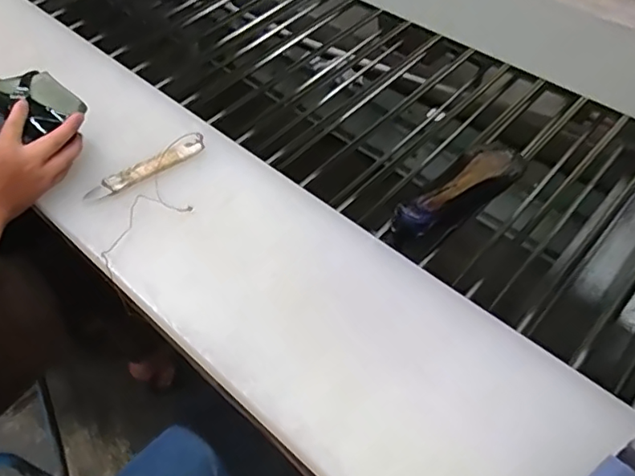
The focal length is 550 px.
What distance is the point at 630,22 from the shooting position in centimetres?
38.1

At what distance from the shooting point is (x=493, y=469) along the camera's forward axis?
1.650 feet

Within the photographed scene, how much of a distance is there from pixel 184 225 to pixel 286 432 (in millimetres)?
262

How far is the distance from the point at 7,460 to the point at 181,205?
562 mm

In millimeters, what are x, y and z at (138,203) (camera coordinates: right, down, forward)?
(-212, -41, 633)

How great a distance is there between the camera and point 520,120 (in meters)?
1.197

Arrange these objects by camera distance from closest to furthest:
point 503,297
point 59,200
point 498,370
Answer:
1. point 498,370
2. point 59,200
3. point 503,297

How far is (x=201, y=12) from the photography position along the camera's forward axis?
1168mm

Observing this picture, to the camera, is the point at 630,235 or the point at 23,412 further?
the point at 23,412

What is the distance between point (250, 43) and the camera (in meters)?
1.272

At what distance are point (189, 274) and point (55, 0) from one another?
0.756m

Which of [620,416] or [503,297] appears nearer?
[620,416]

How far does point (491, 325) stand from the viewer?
0.581m

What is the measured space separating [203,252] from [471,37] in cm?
34.4

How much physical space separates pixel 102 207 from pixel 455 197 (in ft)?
1.418

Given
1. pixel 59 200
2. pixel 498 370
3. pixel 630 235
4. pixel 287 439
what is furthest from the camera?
pixel 630 235

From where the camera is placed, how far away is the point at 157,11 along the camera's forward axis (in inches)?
42.88

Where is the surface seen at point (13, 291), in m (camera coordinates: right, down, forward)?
(-0.417, 0.074, 0.714)

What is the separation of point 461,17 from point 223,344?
14.67 inches

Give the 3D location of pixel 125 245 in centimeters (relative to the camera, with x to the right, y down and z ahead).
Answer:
(-22.0, 0.8, 61.2)

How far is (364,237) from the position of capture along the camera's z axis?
63.9cm

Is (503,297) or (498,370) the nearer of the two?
(498,370)

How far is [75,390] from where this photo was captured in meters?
1.172
